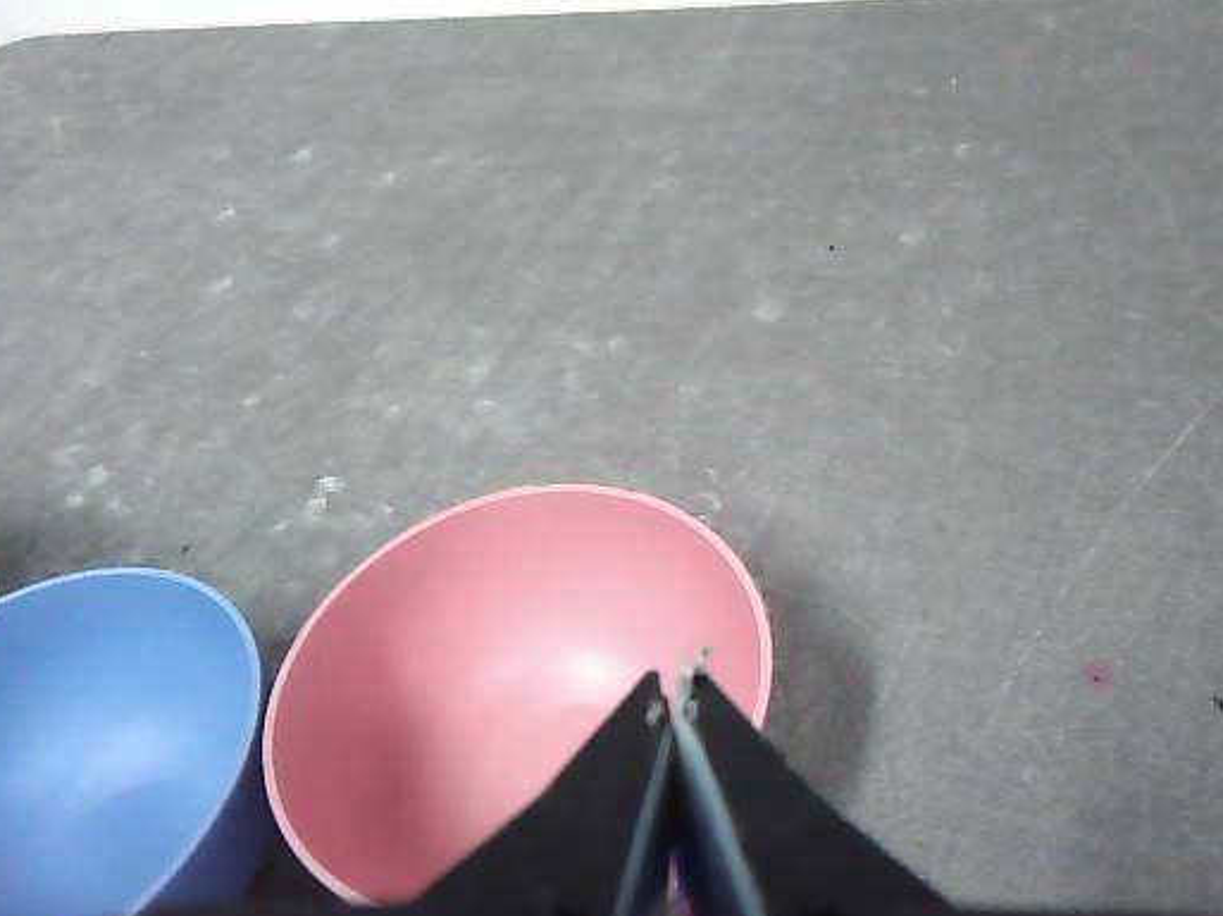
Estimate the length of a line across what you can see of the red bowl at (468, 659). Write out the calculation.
Real size ≈ 14.9 cm
Edges: (267, 785), (731, 551)
Size in pixels = √((731 - 267)² + (785 - 551)²) = 520 px
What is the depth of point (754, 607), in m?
0.316
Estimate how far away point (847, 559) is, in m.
0.413
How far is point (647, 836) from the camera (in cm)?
9.8
